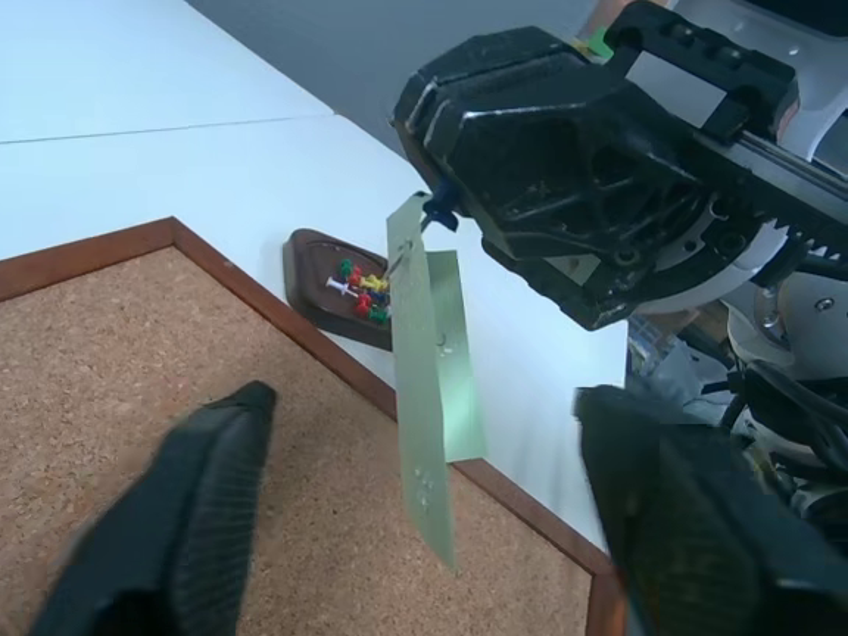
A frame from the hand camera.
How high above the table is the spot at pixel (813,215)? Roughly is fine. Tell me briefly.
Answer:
Its height is 0.18 metres.
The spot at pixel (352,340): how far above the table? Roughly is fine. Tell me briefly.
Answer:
It's 0.00 metres up.
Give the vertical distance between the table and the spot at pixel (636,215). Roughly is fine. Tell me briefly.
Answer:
It's 0.16 metres up.
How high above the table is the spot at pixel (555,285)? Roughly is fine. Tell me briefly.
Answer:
Its height is 0.14 metres.
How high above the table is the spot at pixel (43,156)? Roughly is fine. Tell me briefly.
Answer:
Its height is 0.00 metres.
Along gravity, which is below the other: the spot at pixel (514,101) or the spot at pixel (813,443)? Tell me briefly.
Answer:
It's the spot at pixel (813,443).
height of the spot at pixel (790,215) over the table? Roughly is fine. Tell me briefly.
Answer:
Its height is 0.18 metres.
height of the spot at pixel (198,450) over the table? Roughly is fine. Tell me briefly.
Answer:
It's 0.12 metres up.
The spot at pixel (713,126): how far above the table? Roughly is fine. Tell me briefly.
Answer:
Its height is 0.18 metres.
